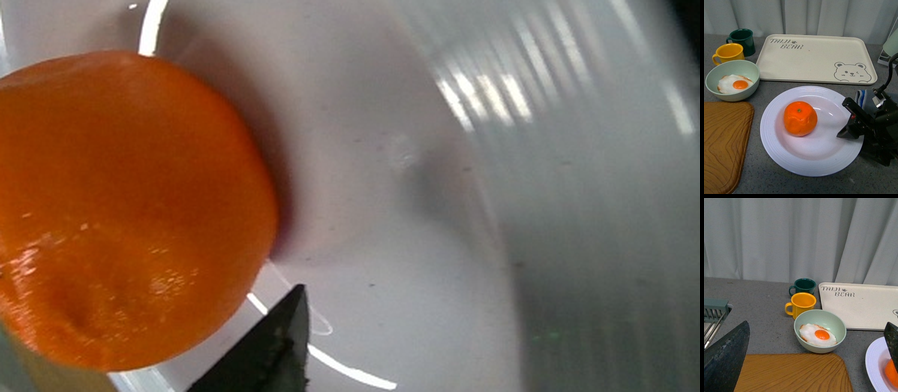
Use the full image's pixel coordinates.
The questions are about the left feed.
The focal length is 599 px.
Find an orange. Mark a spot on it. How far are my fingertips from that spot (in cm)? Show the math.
Where the fingertips would meet: pixel (460, 299), depth ≈ 10.0 cm
Orange: pixel (105, 205), depth ≈ 11.5 cm
Forward = object depth - fingertip depth = 11.5 - 10.0 = 1.5 cm
Right of the fingertips ≈ -6.7 cm
Down from the fingertips ≈ -1.5 cm
Total distance = √(forward² + right² + down²) = √(1.5² + (-6.7)² + (-1.5)²) = 7.0 cm
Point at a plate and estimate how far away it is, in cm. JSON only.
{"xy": [563, 174], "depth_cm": 6.9}
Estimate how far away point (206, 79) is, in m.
0.142
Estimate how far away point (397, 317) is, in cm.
13.5
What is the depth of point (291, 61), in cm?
12.2
